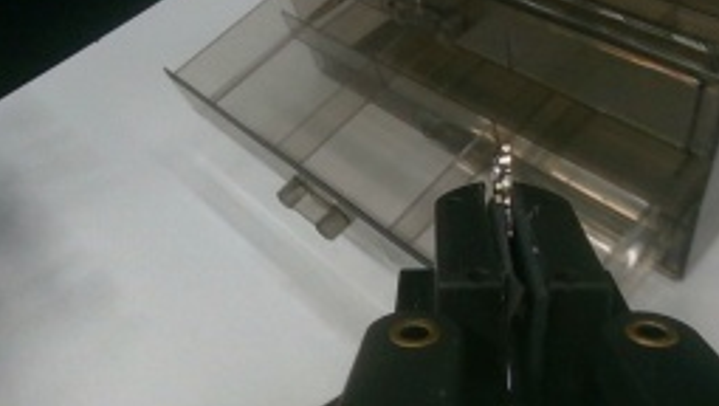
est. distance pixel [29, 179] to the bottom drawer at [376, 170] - 21 centimeters
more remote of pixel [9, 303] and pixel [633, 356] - Pixel [9, 303]
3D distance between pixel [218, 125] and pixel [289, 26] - 7 centimeters
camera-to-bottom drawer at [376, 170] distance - 31 centimeters
